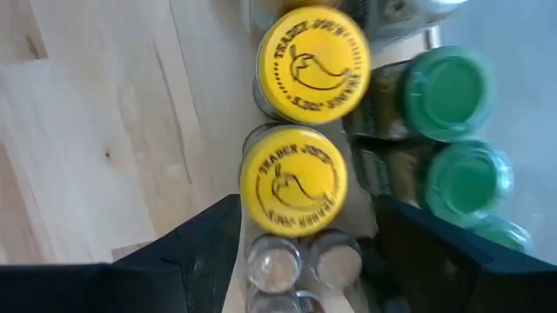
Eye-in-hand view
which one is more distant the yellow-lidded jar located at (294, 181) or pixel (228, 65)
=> pixel (228, 65)
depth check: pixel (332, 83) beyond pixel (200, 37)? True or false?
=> False.
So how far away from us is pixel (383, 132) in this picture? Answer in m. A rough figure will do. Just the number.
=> 0.16
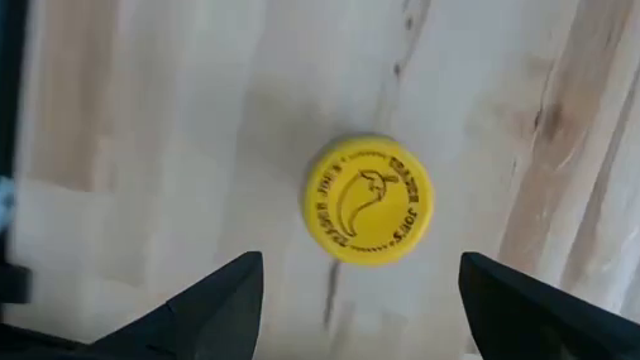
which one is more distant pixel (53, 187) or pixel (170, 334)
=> pixel (53, 187)
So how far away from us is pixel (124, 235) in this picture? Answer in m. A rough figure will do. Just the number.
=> 0.28
